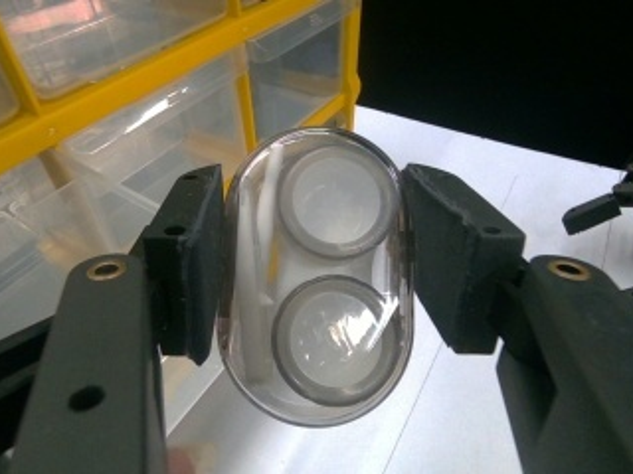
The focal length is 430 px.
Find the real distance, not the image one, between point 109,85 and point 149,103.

2.1 centimeters.

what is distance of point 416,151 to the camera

52.2 centimeters.

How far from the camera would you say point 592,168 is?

49.7 centimeters.

